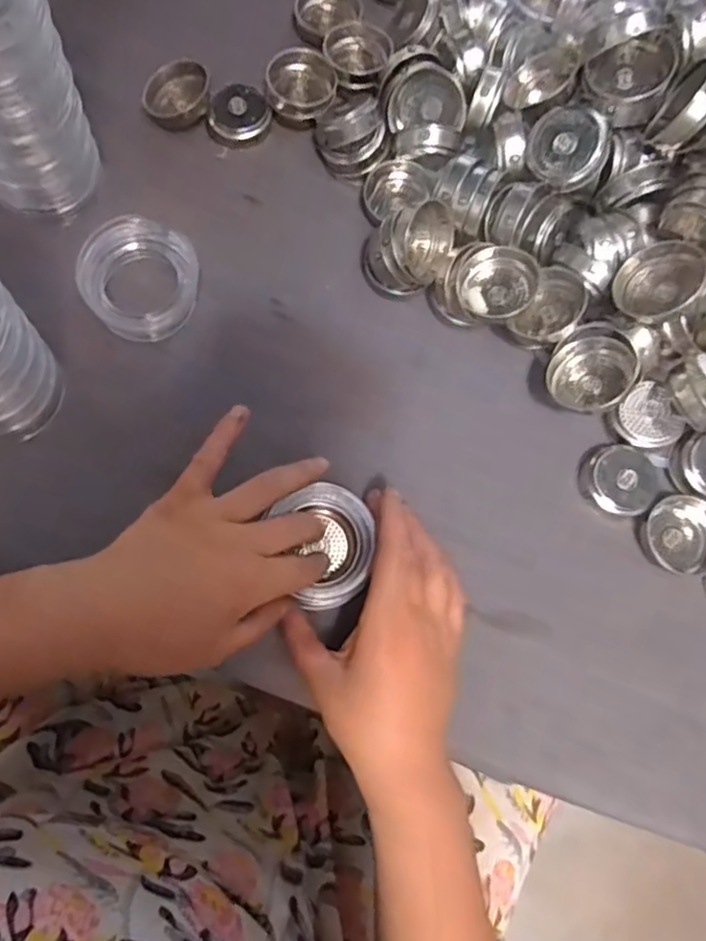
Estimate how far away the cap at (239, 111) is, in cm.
42.5
